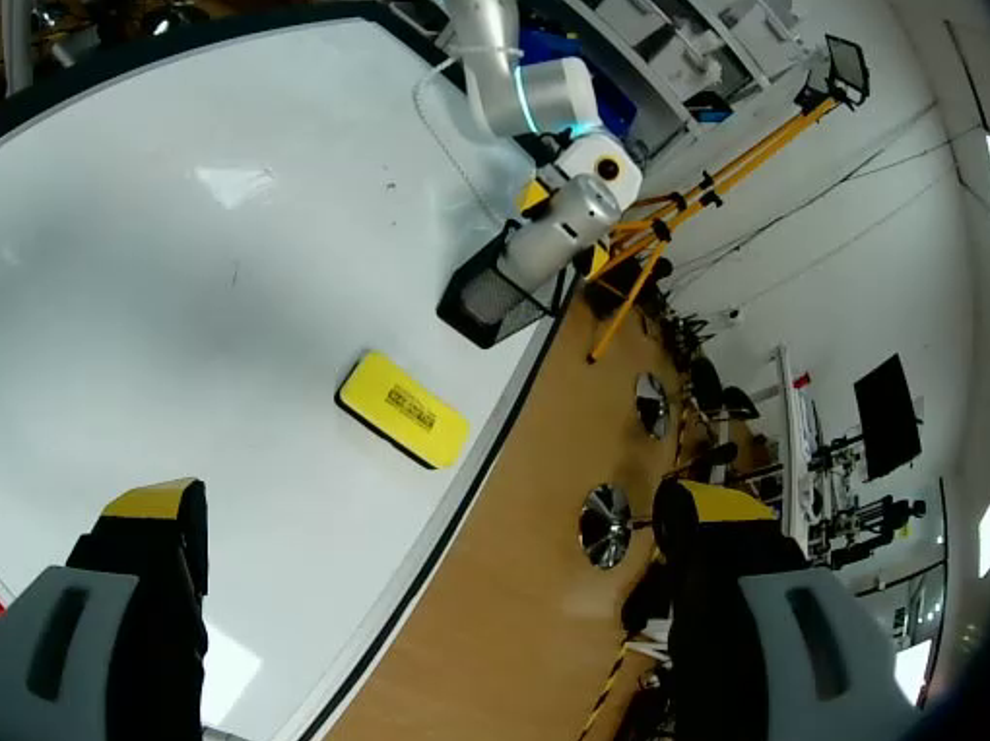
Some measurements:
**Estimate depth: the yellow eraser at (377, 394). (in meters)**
0.318m.

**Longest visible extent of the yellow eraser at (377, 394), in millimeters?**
112mm.

